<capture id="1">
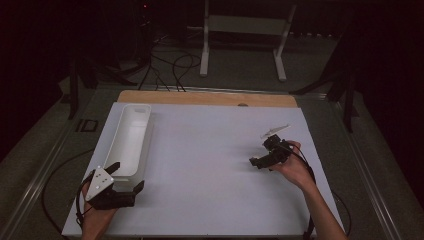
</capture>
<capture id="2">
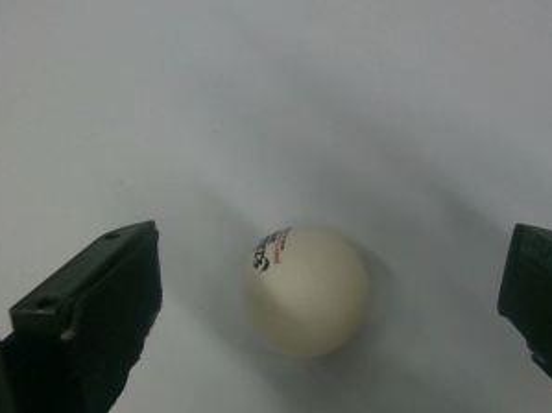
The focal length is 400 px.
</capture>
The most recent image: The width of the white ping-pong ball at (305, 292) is 0.035m.
